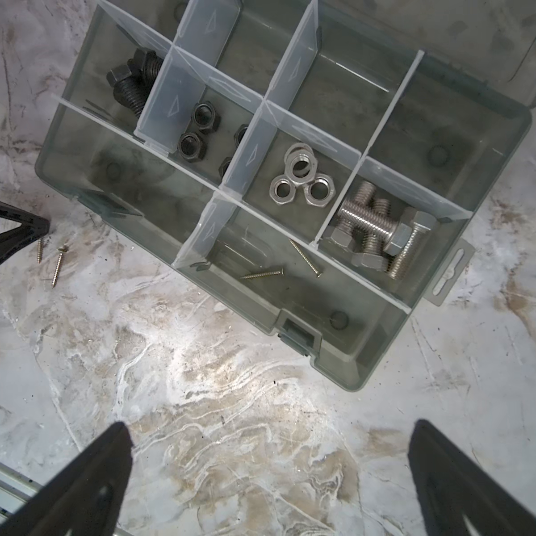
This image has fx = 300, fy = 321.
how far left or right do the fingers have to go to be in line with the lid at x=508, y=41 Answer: 17.3 cm to the right
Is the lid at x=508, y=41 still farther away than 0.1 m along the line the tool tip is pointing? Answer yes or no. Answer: Yes
